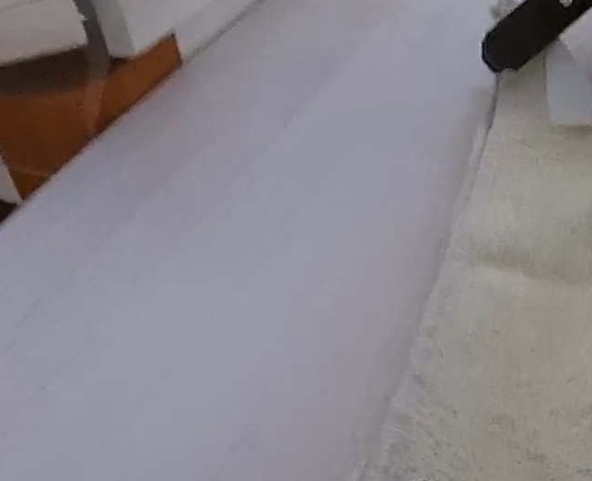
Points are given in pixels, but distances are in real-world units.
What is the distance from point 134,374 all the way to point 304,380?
0.180ft

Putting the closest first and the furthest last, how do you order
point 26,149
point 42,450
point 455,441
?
point 455,441 < point 42,450 < point 26,149

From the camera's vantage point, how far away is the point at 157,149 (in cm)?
30.6

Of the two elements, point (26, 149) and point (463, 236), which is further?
point (26, 149)

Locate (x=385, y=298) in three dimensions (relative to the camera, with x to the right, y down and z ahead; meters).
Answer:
(0.030, 0.019, 0.226)

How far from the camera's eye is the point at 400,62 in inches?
13.29

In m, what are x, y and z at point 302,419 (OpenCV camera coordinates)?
(0.003, 0.052, 0.195)

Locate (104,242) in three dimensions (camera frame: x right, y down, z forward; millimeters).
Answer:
(-75, 0, 263)

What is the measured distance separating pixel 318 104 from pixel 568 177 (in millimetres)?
126

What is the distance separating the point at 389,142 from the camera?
0.948 feet

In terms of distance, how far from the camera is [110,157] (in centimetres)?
30.7

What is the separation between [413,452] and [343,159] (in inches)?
5.78

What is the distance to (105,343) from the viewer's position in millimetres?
224

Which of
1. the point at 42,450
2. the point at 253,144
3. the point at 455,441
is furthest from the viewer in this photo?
the point at 253,144

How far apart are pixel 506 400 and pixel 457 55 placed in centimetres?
21.1

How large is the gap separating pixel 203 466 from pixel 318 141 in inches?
6.16

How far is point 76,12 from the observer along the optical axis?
0.290 m

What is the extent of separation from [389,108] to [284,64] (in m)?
0.070

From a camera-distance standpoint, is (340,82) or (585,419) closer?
(585,419)

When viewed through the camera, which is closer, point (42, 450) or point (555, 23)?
point (42, 450)

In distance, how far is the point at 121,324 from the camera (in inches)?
9.07

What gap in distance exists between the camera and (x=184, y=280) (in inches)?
9.55

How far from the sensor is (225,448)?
0.190m
